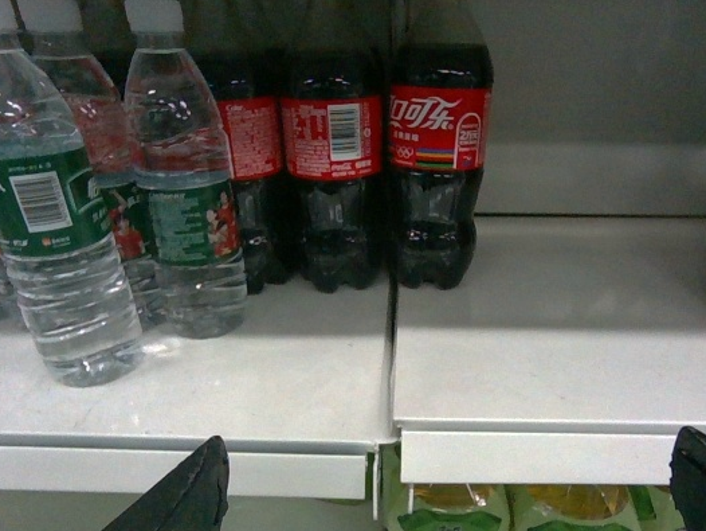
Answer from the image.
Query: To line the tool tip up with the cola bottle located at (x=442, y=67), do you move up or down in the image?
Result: Up.
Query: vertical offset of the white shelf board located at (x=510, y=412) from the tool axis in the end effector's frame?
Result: 13.2cm down.
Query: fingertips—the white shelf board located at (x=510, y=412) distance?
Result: 22.6cm.
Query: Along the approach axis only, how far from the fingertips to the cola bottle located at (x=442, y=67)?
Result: 34.6cm.
